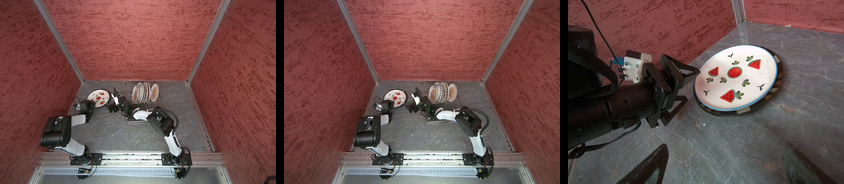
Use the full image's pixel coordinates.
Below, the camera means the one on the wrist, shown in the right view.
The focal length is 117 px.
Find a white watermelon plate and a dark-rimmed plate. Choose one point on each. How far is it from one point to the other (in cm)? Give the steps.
White watermelon plate: pixel (735, 77), depth ≈ 28.9 cm
Dark-rimmed plate: pixel (778, 80), depth ≈ 24.1 cm
Difference across the image ≈ 8.3 cm
Depth difference = 28.9 − 24.1 = 4.8 cm
Total distance = √(difference across the image² + depth difference²) = √(8.3² + 4.8²) = 9.6 cm
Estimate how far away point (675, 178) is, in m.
0.209
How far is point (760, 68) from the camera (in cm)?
28.3
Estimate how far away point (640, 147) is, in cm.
27.7
